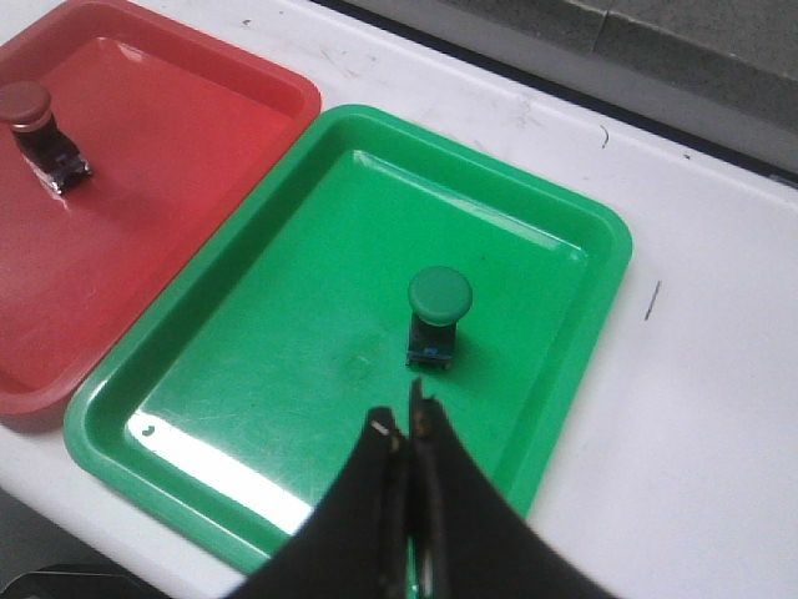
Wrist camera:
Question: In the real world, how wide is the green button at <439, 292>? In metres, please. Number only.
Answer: 0.036

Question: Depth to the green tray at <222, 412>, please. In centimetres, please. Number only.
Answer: 38.4

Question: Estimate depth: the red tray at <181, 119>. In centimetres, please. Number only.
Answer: 51.2

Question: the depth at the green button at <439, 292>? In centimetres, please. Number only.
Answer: 35.5

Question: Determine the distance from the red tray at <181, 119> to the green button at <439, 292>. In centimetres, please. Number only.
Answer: 29.3

